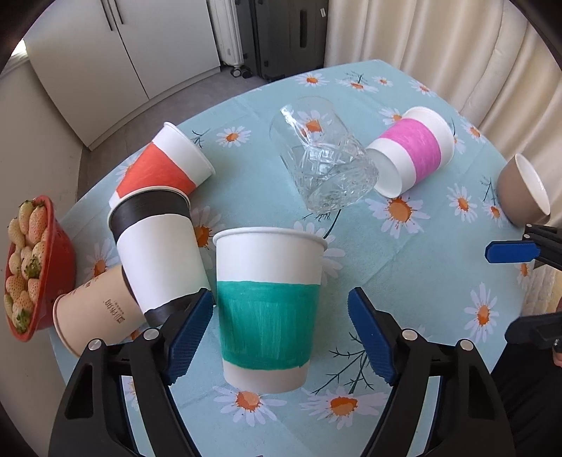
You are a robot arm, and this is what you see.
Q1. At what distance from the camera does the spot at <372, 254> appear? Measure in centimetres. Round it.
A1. 18 centimetres

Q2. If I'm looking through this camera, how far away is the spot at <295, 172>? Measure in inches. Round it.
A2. 6 inches

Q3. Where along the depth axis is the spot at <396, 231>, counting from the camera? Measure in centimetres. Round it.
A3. 19 centimetres

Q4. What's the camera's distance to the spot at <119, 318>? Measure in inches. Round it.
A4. 5 inches

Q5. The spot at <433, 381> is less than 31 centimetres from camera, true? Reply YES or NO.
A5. YES

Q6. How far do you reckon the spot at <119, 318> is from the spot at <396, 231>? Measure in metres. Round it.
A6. 0.25 metres

